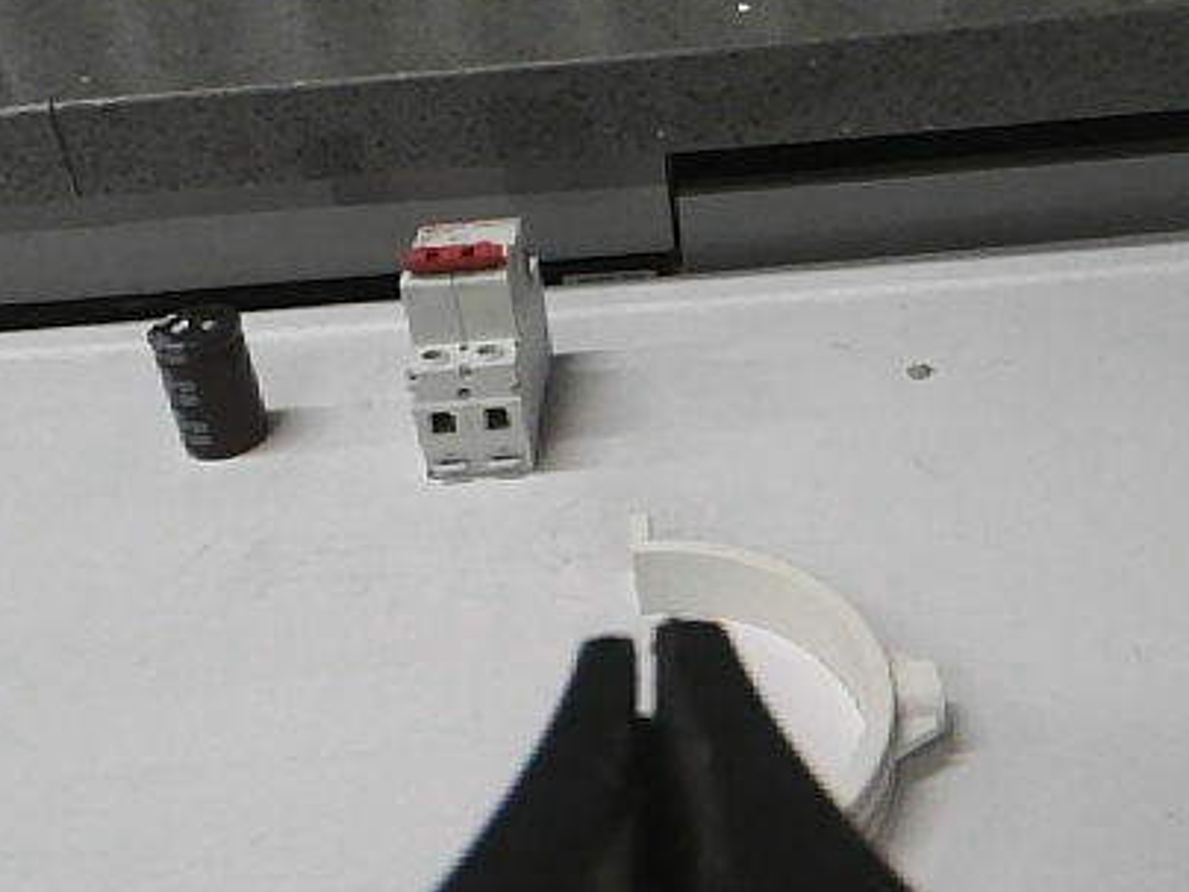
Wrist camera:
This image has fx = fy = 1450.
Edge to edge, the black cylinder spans 2.8 cm.
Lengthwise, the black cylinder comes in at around 5.2 cm.
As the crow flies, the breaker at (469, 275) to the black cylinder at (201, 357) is 10.0 cm.
